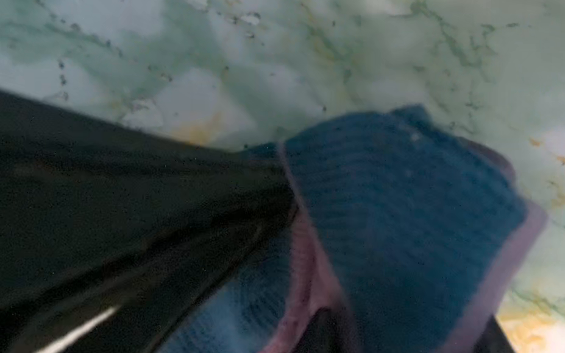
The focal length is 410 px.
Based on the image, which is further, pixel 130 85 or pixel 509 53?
pixel 130 85

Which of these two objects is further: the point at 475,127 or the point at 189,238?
the point at 475,127

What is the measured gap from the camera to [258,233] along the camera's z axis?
11.1 cm

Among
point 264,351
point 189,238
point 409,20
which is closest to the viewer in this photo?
point 189,238

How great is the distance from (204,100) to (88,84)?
0.033m

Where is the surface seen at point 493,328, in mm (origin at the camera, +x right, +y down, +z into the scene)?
(43, 30, 83)

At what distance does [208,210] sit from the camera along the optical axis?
0.091 metres

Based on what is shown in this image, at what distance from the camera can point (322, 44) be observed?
118 millimetres

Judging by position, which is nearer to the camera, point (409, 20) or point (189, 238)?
point (189, 238)

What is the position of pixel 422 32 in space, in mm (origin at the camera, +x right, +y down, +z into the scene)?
(41, -39, 111)

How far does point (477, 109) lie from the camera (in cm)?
11.4

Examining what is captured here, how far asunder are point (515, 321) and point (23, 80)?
0.167m

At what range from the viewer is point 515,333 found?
13.3 centimetres

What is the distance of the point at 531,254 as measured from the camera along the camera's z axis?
4.87 inches

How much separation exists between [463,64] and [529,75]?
21 millimetres

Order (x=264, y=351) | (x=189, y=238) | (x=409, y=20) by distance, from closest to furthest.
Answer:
(x=189, y=238) → (x=409, y=20) → (x=264, y=351)

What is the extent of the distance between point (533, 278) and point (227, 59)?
11.7cm

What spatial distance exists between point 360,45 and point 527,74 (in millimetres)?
52

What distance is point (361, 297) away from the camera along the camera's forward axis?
8.5 cm

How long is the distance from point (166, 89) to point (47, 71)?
33 millimetres

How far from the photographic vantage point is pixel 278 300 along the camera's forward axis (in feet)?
0.413

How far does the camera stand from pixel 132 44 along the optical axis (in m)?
0.130

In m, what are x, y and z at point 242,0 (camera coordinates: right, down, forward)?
(-0.011, -0.048, 0.120)
